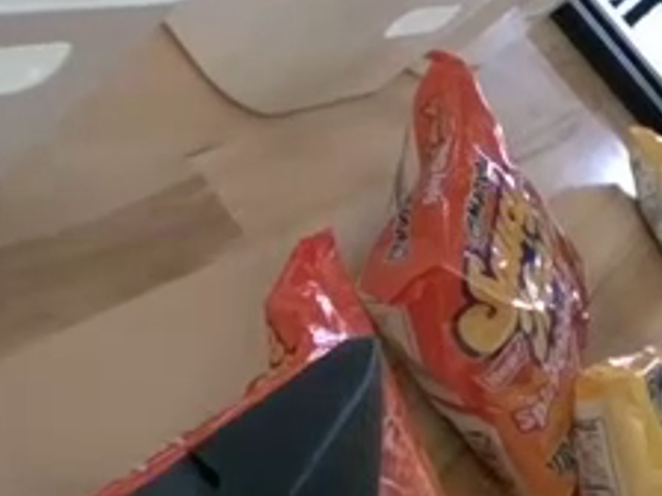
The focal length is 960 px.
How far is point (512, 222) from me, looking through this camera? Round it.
33 centimeters
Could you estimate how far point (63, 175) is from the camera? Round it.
29 centimeters
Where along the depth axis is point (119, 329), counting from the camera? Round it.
27 centimeters
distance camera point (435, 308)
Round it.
29 centimeters
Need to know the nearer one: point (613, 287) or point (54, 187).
point (54, 187)
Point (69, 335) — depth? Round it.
26 centimeters
